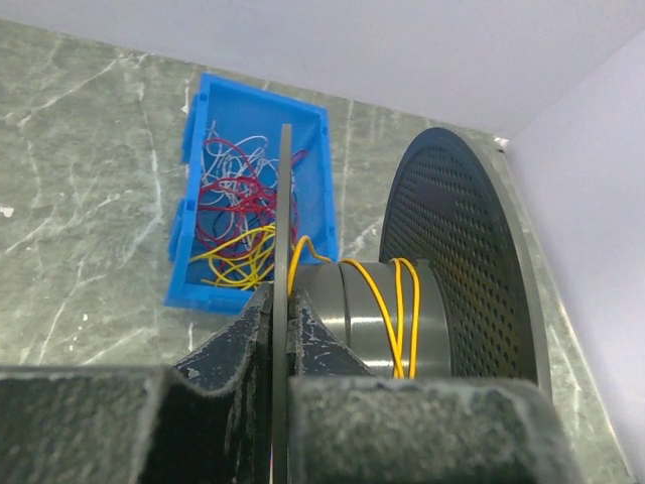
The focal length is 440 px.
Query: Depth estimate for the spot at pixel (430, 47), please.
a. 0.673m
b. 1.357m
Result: a
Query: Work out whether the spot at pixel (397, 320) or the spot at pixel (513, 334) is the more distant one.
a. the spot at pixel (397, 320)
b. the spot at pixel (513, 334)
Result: a
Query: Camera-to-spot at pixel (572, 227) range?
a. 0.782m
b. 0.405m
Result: a
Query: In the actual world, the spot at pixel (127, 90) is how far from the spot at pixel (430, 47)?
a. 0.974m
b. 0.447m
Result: b
